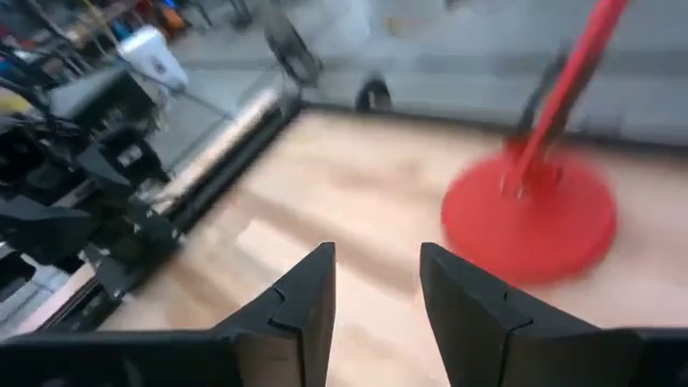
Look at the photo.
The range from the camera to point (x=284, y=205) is 505 millimeters.
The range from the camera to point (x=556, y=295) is 286 millimeters.
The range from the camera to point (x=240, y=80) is 3313 millimeters.
